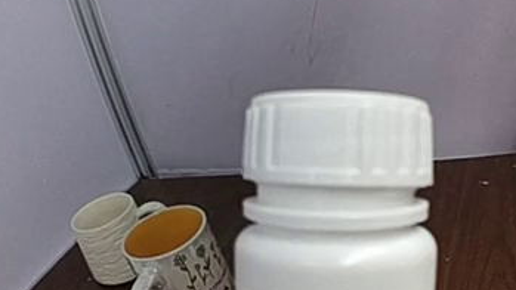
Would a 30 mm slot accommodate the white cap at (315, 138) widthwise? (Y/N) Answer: Y
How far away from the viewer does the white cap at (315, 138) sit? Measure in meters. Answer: Roughly 0.066 m
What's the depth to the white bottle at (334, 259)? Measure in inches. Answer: Roughly 2.5 in
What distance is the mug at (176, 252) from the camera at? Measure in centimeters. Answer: Roughly 40.7 cm
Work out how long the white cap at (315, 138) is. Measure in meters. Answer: Roughly 0.027 m
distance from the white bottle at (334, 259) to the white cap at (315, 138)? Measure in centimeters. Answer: Roughly 1.6 cm
